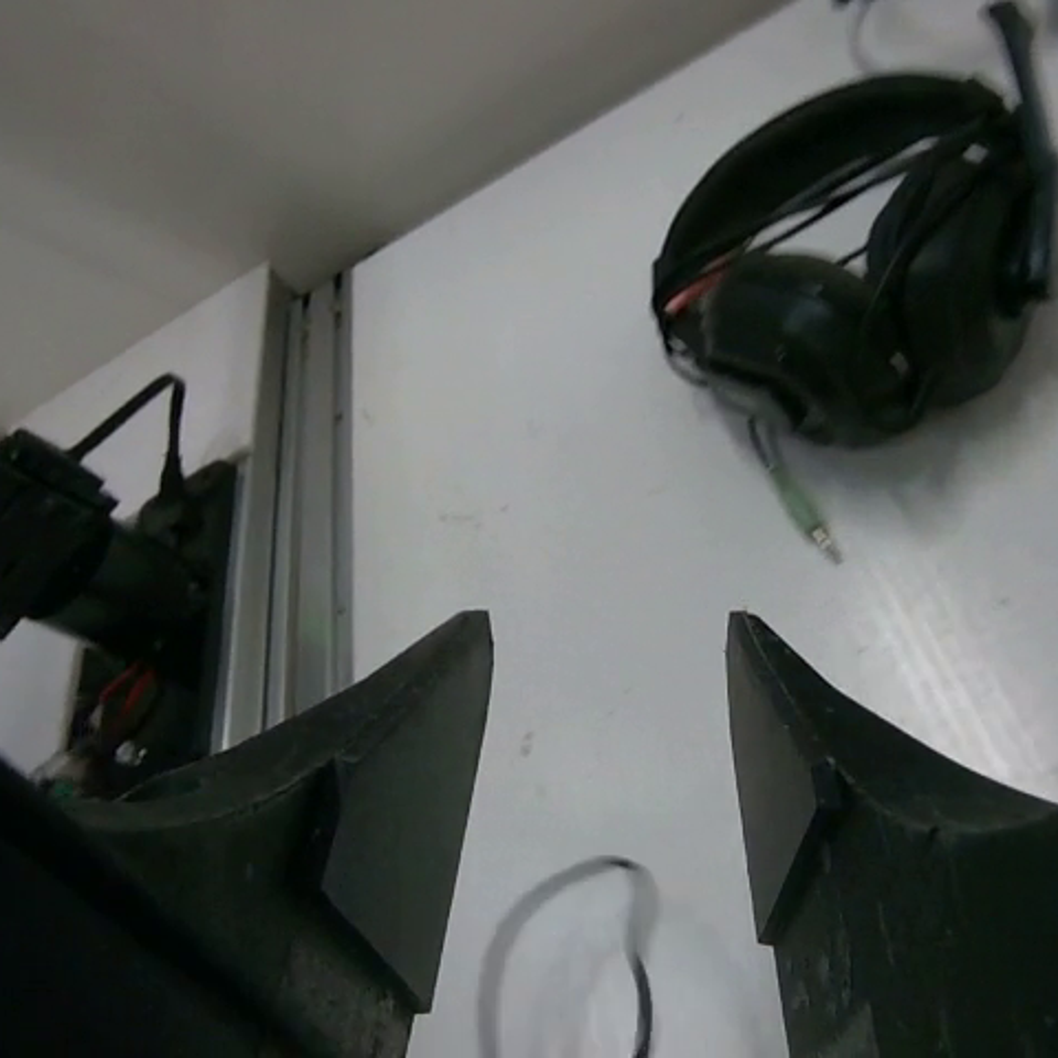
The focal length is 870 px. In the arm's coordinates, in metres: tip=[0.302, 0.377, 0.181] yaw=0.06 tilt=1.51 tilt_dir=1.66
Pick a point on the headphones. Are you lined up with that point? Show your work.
Headphones: at (832, 353)
Spot straight below the gripper: (823, 864)
Gap right in the image ≈ 0.037 m
Gap up in the image ≈ 0.139 m
Image right, in the arm's axes = (cos(yaw), sin(yaw)) = (cos(0.06), sin(0.06)) = (0.998, 0.060)
Image up, in the arm's axes = (-sin(yaw), cos(yaw)) = (-0.060, 0.998)
Move = gap right · image right + gap up · image up = 0.037 · (0.998, 0.060) + 0.139 · (-0.060, 0.998) = (0.029, 0.141) m
New position = tip + move = (0.302, 0.377) + (0.029, 0.141) = (0.331, 0.518) m
Length of the move = √(0.029² + 0.141²) = 0.144 m
Lined up (within 0.02 m)? 0.144 ≥ 0.02, so no
